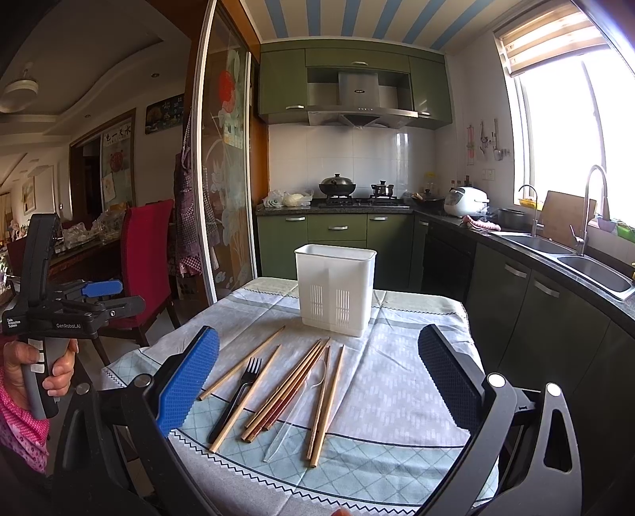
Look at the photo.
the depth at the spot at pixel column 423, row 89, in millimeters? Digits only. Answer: 1629
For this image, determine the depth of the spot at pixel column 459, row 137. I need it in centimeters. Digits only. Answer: 171.3
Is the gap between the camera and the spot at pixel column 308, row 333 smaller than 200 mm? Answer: No
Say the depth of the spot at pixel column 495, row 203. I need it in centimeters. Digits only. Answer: 141.2
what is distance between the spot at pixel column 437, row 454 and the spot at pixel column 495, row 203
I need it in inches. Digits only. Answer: 71.9
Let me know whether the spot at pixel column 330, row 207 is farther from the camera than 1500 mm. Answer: Yes
